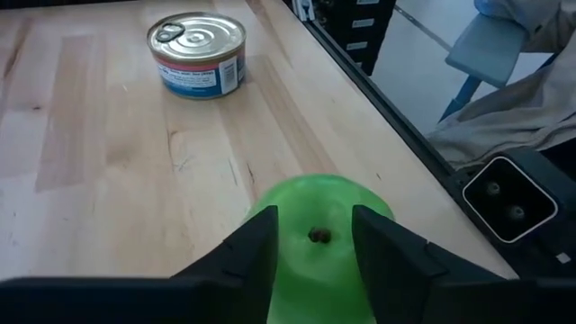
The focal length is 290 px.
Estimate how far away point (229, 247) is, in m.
0.07
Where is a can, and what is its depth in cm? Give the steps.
Position in the image: (196, 40)
Edges: (153, 55), (244, 55)
Size in pixels = 244 - 153 = 91 px
Real size ~ 7.6 cm
Distance from the camera = focal length * real size / size in pixels = 290 * 7.6 / 91 = 24.2 cm
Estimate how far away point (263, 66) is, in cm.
30.6
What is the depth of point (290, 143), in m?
0.24
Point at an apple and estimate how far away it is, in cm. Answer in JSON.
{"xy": [319, 292], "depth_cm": 10.0}
